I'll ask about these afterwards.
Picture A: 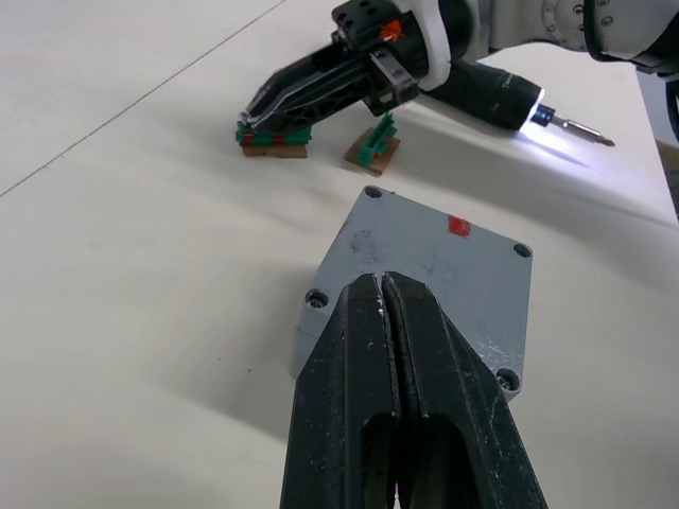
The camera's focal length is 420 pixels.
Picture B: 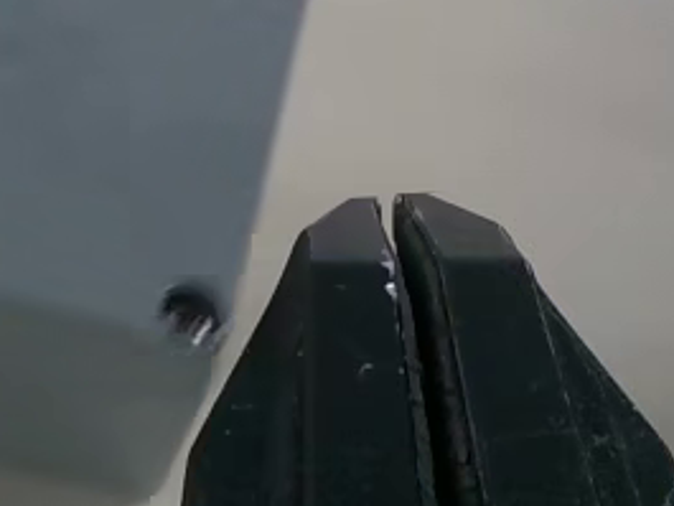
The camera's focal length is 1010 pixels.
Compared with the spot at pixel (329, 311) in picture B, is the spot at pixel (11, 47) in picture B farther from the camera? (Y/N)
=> Y
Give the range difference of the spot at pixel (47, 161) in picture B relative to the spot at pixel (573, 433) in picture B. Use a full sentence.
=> The distance from the camera to the spot at pixel (47, 161) in picture B exceeds that to the spot at pixel (573, 433) in picture B by 0.049 meters.
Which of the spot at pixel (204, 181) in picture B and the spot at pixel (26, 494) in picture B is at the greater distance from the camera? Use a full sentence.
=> Checking the spot at pixel (204, 181) in picture B against the spot at pixel (26, 494) in picture B, the farther from the camera turns out to be the spot at pixel (26, 494) in picture B.
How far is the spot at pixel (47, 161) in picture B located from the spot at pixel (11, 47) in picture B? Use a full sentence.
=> A string stretched from the spot at pixel (47, 161) in picture B to the spot at pixel (11, 47) in picture B would measure 0.018 meters.
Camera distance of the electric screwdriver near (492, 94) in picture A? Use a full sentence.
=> The distance from the camera to the electric screwdriver near (492, 94) in picture A is 0.306 meters.
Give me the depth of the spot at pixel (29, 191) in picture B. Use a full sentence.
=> In camera coordinates, the spot at pixel (29, 191) in picture B has a depth of 0.111 meters.
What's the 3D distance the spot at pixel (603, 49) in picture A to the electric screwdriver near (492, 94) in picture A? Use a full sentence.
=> The distance from the spot at pixel (603, 49) in picture A to the electric screwdriver near (492, 94) in picture A is 0.094 meters.
